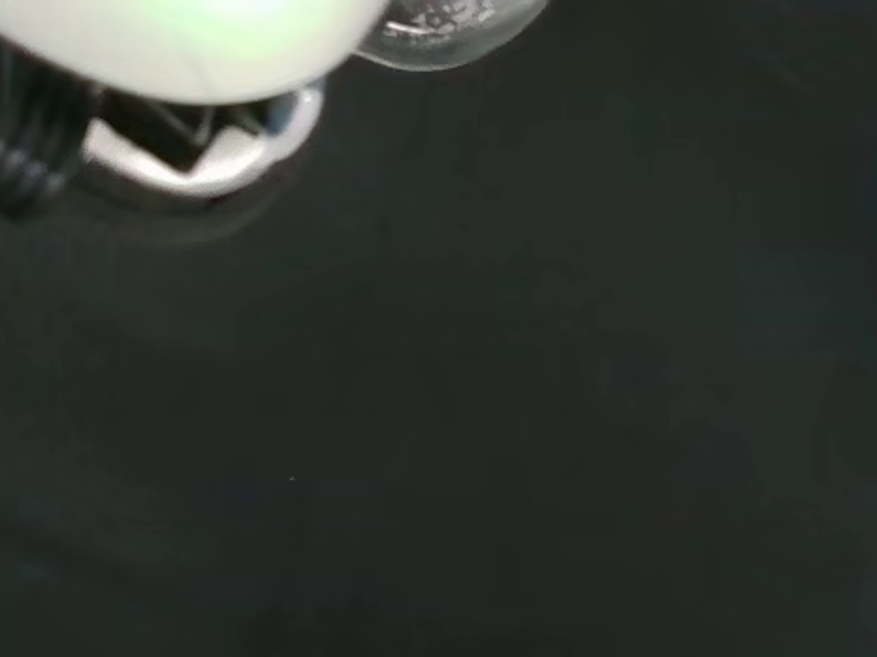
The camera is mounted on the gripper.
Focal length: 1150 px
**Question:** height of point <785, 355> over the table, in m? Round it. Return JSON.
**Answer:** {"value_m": 0.00}

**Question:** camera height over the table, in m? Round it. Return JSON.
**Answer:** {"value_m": 0.32}

